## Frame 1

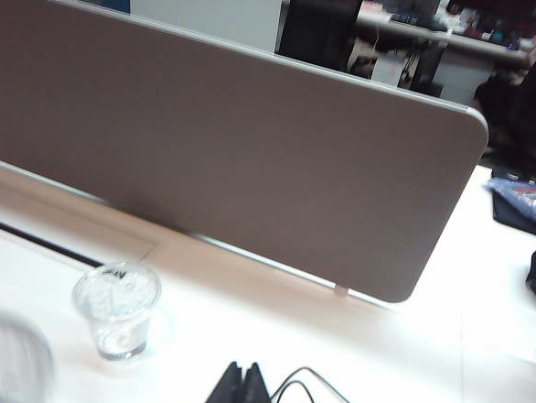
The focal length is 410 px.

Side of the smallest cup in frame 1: left.
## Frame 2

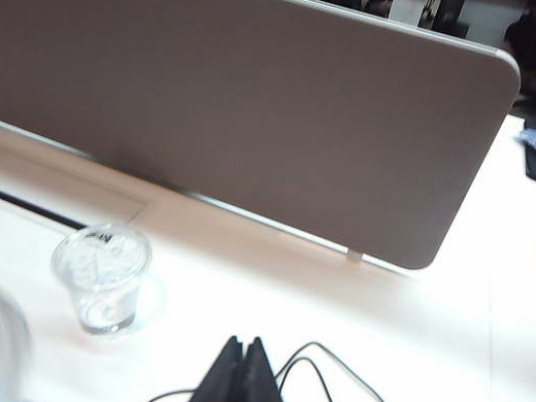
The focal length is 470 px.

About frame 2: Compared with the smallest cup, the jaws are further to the right in the image.
